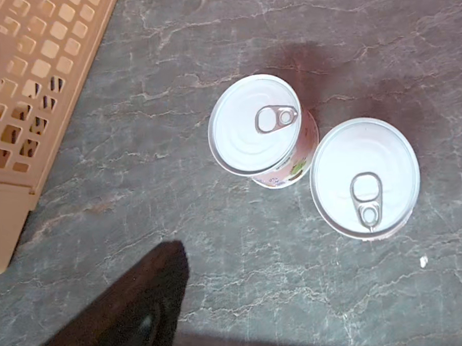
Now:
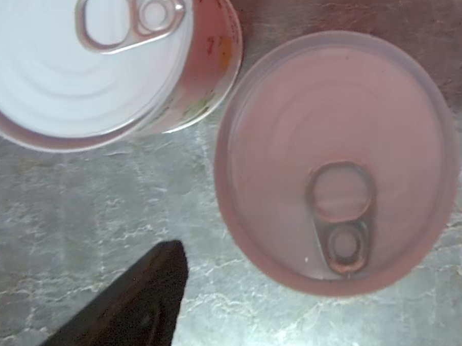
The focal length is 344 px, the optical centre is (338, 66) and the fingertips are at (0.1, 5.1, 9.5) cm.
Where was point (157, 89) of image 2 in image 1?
[286, 148]
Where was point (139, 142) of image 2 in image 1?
[265, 194]
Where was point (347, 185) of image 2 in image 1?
[368, 184]
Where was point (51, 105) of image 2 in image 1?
[244, 157]
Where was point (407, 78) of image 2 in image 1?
[394, 137]
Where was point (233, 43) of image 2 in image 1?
[314, 135]
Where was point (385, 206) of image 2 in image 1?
[387, 195]
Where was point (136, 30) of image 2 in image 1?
[278, 124]
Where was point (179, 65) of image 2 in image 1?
[295, 137]
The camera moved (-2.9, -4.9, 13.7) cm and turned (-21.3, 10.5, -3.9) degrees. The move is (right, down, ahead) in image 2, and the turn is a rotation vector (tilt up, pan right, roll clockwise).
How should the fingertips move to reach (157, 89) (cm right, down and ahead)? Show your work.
Same point in image 1: (286, 148)
Lens distortion: small, but non-square pixels can throw off triangulation
Estimated depth ≈ 10.7 cm
Right of the camera = (x − centre x) × depth / focal length = (157 − 338) × 10.7 / 344 = -5.6 cm
Down from the camera = (y − centre y) × depth / focal length = (89 − 66) × 10.7 / 344 = 0.7 cm
Offset = (right, down, depth) − fingertips = (-5.6, 0.7, 10.7) − (0.1, 5.1, 9.5) = (-5.7, -4.4, 1.2) cm
Is that point where the fingertips would close? no
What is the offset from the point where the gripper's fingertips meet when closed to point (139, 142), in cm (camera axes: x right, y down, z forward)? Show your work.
Same point in image 1: (265, 194)
Lens distortion: small, but non-square pixels can throw off triangulation
Estimated depth ≈ 16.4 cm
Right of the camera ≈ -9.5 cm
Down from the camera ≈ 3.4 cm
Offset = (right, down, depth) − fingertips = (-9.5, 3.4, 16.4) − (0.1, 5.1, 9.5) = (-9.6, -1.7, 6.9) cm
Is that point where the fingertips would close? no
